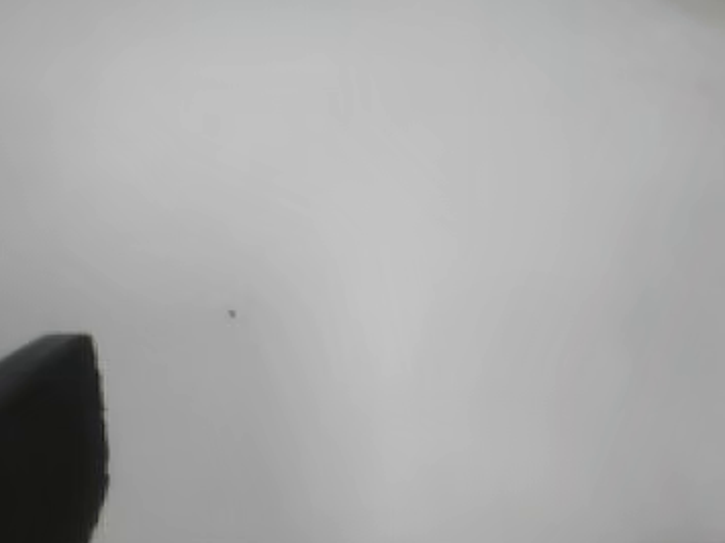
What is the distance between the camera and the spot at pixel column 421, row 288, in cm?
34.2

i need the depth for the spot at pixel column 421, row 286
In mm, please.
342

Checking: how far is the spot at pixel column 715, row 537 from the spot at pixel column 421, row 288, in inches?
4.7

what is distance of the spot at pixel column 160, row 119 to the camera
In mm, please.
353

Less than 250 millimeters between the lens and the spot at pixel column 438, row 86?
Nope.

